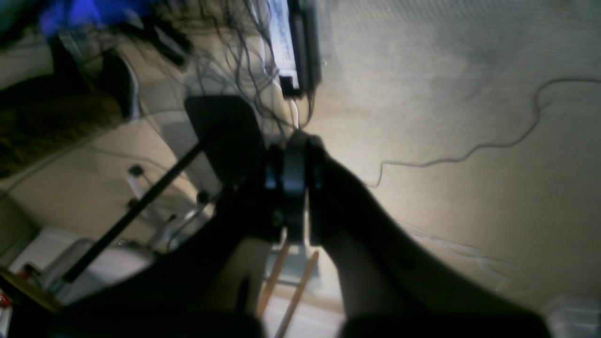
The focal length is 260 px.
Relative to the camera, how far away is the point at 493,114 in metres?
0.561
